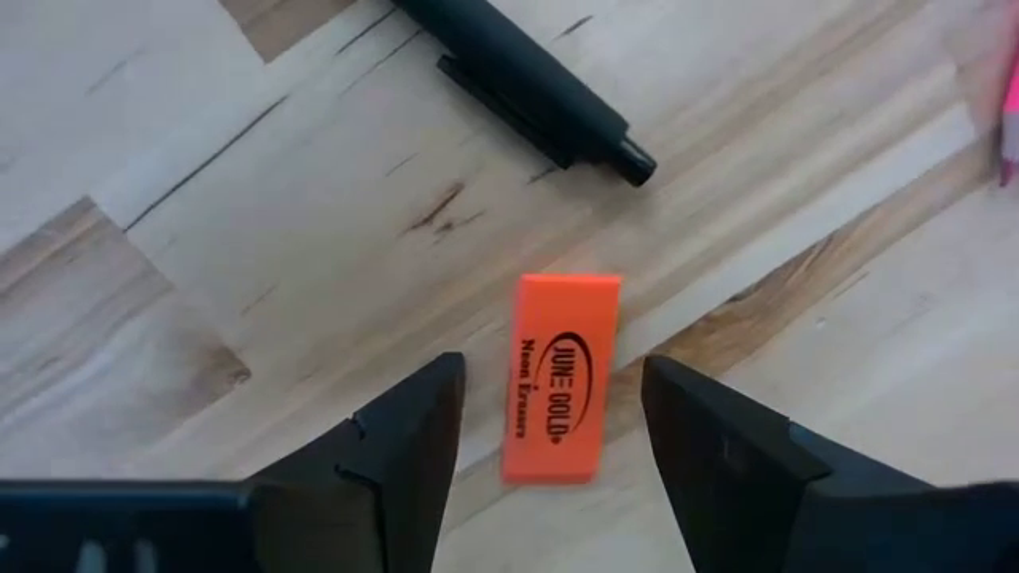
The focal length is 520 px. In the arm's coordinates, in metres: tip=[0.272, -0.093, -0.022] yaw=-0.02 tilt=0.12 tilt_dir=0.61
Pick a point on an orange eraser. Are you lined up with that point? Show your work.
Orange eraser: pixel (567, 303)
Spot straight below the gripper: (560, 381)
Offset right in the image ≈ 0.000 m
Offset up in the image ≈ 0.019 m
Image right, in the arm's axes = (cos(yaw), sin(yaw)) = (cos(-0.02), sin(-0.02)) = (1.000, -0.020)
Image up, in the arm's axes = (-sin(yaw), cos(yaw)) = (0.020, 1.000)
Move = offset right · image right + offset up · image up = 0.000 · (1.000, -0.020) + 0.019 · (0.020, 1.000) = (0.000, 0.019) m
New position = tip + move = (0.272, -0.093) + (0.000, 0.019) = (0.272, -0.074) m
Distance to move = √(0.000² + 0.019²) = 0.019 m
Lined up (within 0.02 m)? 0.019 < 0.02, so yes
